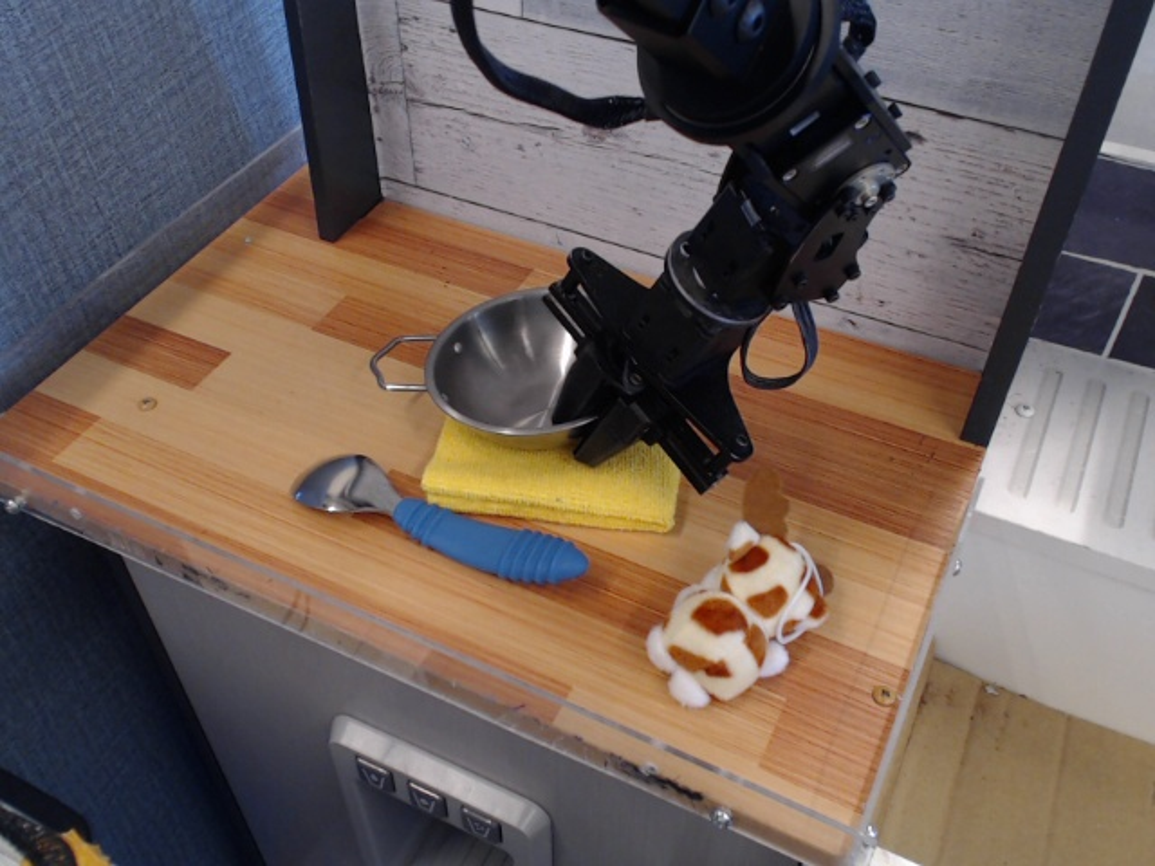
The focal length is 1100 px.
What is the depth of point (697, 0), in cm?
22.4
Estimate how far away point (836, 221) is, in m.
0.325
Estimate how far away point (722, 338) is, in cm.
39.2
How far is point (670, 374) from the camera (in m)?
0.395
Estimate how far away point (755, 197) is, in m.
0.347
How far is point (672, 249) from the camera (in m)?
0.370
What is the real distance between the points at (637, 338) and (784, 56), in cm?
16.4
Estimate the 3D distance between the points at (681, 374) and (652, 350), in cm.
1.4
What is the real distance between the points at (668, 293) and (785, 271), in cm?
5.1
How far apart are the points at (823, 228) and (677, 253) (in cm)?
6.0
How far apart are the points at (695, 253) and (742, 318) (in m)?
0.027
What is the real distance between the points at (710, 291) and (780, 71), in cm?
12.3
